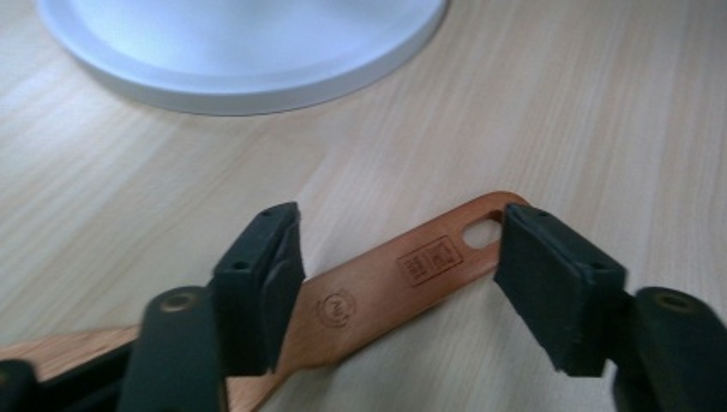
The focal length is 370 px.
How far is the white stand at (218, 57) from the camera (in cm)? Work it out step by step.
Real span ≈ 14.4 cm
Edge pixels: (76, 57), (408, 57)
Apparent span = 408 - 76 = 332 px
Distance = focal length * real span / apparent span = 370 * 14.4 / 332 = 16.0 cm
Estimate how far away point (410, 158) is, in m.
0.151
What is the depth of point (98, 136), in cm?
15.1
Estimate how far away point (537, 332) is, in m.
0.083
